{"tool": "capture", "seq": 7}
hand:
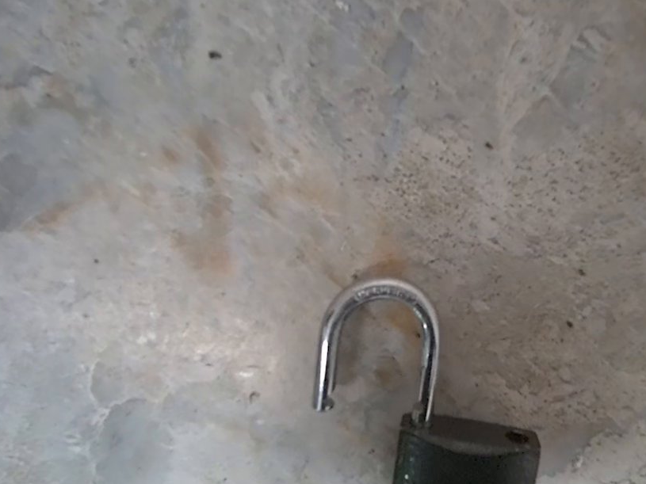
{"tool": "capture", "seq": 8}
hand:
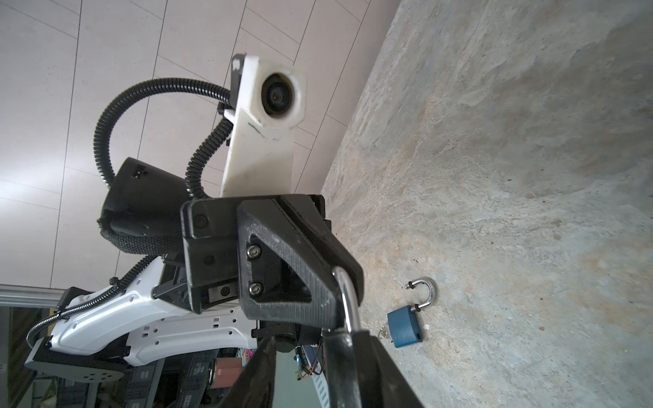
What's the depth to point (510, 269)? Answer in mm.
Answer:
243 millimetres
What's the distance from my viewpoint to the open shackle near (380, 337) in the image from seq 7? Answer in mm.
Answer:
123 millimetres
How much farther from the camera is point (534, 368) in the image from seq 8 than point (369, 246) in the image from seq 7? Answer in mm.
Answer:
92 millimetres
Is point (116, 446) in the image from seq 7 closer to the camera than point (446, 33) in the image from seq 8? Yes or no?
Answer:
Yes
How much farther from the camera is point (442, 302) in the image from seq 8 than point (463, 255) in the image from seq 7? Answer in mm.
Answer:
178 millimetres
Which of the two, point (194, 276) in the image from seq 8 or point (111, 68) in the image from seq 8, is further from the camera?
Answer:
Point (111, 68) in the image from seq 8
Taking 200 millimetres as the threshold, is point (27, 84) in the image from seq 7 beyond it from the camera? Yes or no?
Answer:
No
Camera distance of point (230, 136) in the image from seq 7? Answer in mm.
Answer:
121 millimetres
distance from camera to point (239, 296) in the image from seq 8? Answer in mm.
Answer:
144 millimetres
